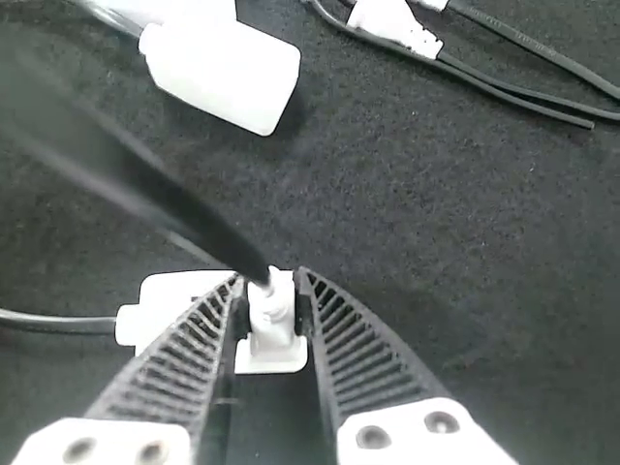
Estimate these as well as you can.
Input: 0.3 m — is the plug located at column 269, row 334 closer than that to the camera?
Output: yep
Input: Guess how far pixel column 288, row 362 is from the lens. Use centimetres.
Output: 12.9 cm
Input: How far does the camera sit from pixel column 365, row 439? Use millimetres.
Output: 76 mm
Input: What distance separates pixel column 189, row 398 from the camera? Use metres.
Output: 0.084 m
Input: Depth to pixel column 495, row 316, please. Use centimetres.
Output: 15.4 cm
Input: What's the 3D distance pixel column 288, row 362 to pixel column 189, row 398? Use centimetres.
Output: 4.8 cm
